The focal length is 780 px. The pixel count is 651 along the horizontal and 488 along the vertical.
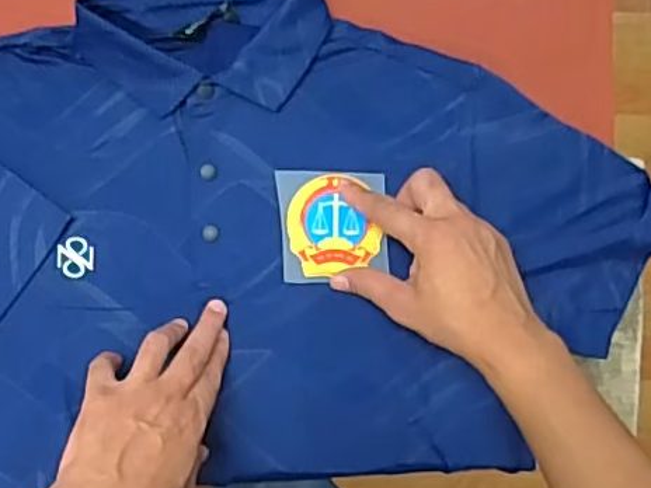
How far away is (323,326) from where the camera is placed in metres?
0.599

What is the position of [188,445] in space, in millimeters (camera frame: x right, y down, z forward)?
(-89, 131, 498)

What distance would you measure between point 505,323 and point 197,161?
0.831ft

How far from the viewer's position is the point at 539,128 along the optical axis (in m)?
0.648

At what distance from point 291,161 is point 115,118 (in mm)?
136

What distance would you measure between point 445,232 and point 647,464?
0.189 metres

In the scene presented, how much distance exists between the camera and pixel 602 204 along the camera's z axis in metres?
0.647

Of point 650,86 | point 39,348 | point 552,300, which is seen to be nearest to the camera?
point 39,348

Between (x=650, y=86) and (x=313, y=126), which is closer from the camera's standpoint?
(x=313, y=126)

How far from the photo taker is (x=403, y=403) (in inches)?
23.98

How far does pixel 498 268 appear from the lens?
543 millimetres

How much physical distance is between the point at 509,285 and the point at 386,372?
125mm

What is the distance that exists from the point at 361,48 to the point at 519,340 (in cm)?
25.9

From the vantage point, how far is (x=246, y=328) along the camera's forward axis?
592mm

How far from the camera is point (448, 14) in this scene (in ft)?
2.140

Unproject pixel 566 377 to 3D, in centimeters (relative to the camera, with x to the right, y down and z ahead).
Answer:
(14.9, 8.4, 49.6)

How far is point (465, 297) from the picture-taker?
0.529m

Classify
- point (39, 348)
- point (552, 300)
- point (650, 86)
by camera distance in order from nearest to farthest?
point (39, 348) < point (552, 300) < point (650, 86)

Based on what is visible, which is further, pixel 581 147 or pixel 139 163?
pixel 581 147

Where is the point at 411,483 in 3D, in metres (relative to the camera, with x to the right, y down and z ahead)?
(0.159, 0.442, 1.438)

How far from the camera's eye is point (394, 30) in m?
0.645

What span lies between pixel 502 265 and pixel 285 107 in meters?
0.200
